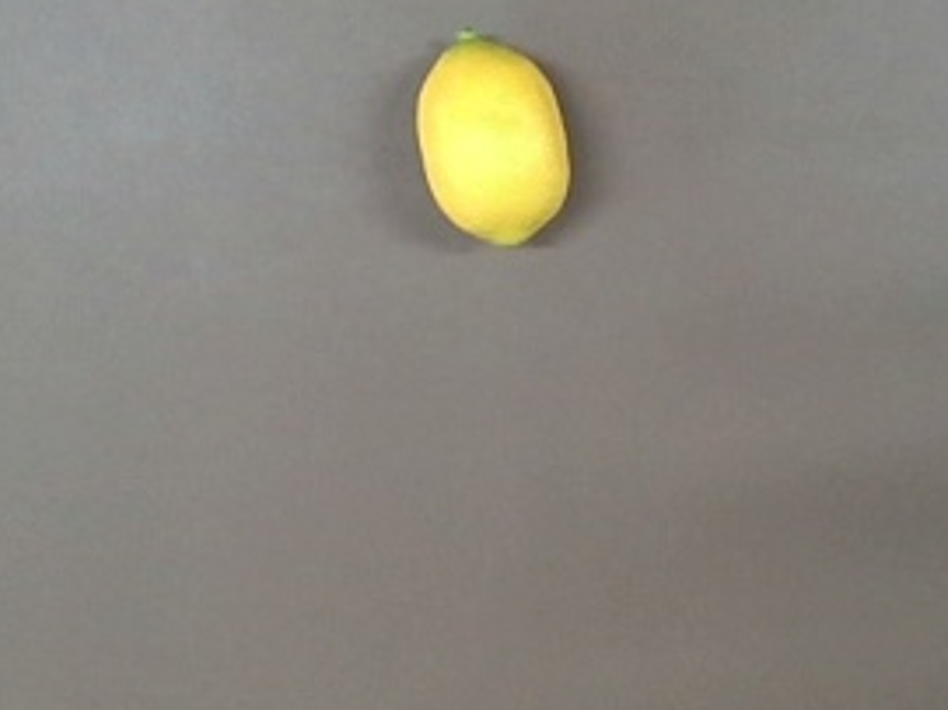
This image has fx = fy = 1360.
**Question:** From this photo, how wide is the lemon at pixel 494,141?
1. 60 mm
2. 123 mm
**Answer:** 1.

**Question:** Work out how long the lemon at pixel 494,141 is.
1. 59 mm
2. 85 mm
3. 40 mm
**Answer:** 2.

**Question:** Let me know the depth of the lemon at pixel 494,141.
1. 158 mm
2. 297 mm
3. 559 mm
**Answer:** 3.

